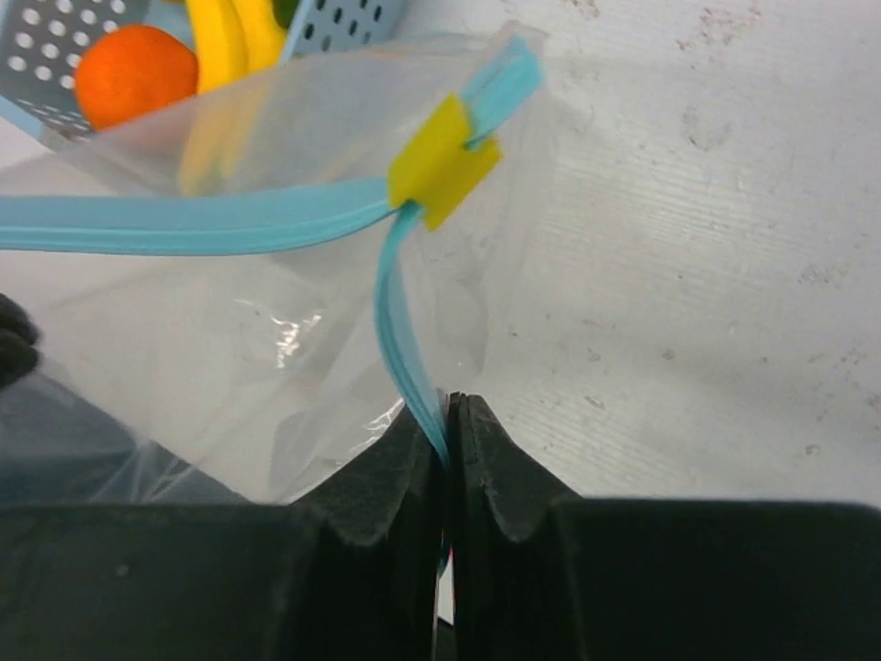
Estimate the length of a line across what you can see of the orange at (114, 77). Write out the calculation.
True size ≈ 7.1 cm
Opposite edges: (74, 94), (189, 48)
Size in the image = √((189 − 74)² + (94 − 48)²) = 124 px
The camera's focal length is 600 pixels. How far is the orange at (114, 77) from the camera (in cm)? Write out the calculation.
Distance = focal length × true size / size in the image = 600 × 7.1 / 124 = 34.4 cm
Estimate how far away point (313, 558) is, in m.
0.032
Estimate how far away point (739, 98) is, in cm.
28.4
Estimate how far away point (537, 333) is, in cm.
32.4
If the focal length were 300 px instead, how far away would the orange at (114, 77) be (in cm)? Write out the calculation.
Distance = focal length × true size / size in the image = 300 × 7.1 / 124 = 17.2 cm
